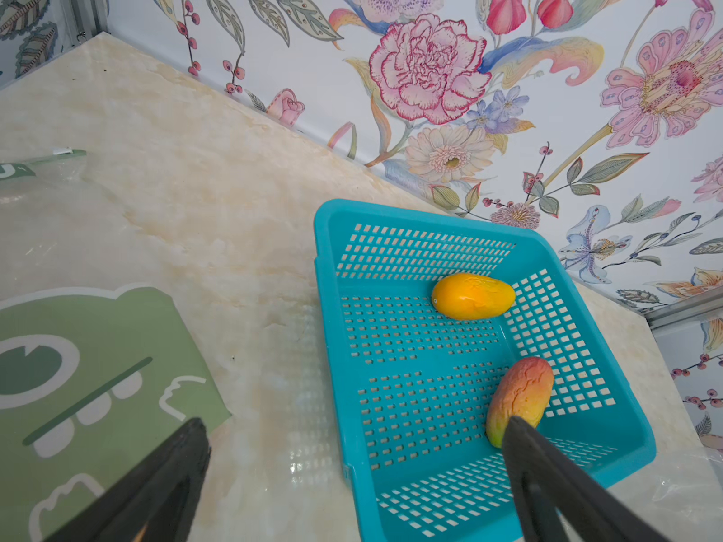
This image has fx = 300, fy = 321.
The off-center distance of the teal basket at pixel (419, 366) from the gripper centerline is 7.4 cm to the right.
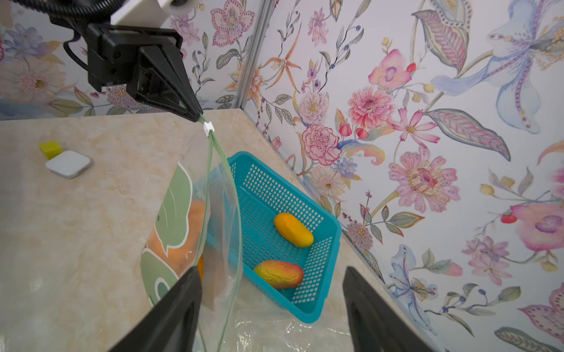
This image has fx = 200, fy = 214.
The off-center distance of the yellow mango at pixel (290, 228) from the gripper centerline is 3.8 cm to the right.
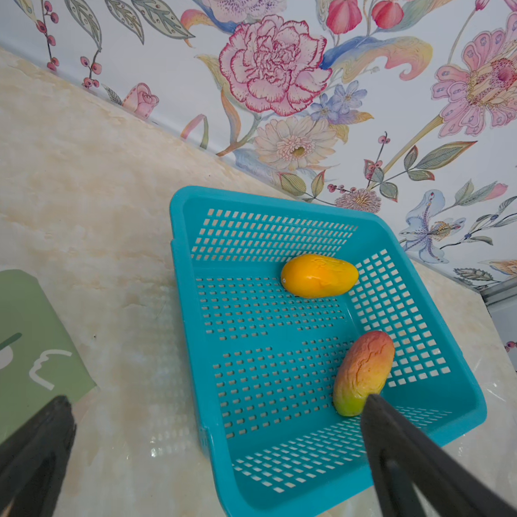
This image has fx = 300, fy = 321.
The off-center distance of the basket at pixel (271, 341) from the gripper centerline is 6.6 cm to the right.
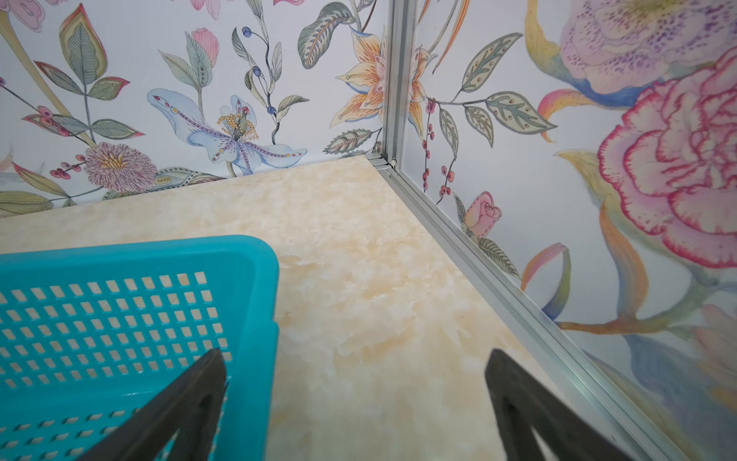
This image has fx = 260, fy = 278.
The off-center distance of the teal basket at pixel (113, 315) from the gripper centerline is 16.1 cm to the left.
